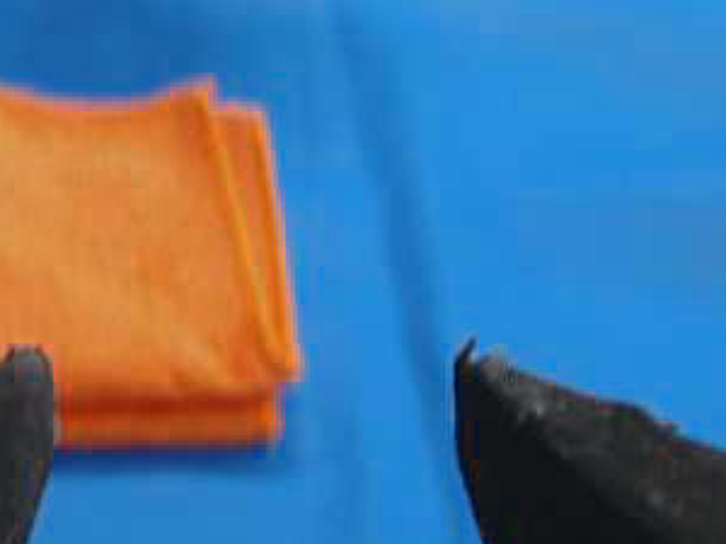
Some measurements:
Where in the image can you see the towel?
<18, 250>
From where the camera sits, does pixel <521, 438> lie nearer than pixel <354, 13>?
Yes
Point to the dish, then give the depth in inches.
No dish in view, so I can't say.
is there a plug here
No
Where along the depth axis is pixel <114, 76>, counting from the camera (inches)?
Approximately 22.0 in
